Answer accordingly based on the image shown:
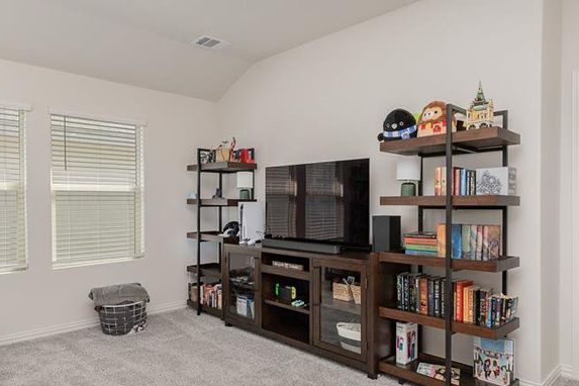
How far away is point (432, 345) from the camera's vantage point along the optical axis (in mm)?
3091

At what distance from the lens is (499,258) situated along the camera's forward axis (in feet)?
8.27

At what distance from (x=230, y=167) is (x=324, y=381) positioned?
7.71ft

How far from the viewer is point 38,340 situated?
3.67m

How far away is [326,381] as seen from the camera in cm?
281

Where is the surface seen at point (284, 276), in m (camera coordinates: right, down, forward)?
(-0.04, 0.71, 3.67)

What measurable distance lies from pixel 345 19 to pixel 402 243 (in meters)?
1.84

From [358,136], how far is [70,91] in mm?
2662

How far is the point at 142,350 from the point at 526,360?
2.74 meters

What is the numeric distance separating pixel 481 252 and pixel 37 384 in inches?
114

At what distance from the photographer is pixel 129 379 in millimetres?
2845

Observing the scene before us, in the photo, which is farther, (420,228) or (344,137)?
(344,137)

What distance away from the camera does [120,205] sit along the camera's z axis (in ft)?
14.3

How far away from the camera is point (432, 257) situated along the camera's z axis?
2.61m

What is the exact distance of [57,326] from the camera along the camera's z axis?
3859 mm

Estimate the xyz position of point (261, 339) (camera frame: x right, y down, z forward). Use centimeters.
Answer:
(-24, 126, 368)

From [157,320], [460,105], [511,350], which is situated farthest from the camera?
[157,320]

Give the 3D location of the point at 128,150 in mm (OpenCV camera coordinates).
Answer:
(-1635, -432, 4428)

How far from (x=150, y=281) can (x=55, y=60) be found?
7.43ft

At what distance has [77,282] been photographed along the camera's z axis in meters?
4.02

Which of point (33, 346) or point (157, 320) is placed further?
point (157, 320)

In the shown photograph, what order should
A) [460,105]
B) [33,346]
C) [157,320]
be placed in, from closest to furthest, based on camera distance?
[460,105]
[33,346]
[157,320]

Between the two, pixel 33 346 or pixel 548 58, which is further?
pixel 33 346
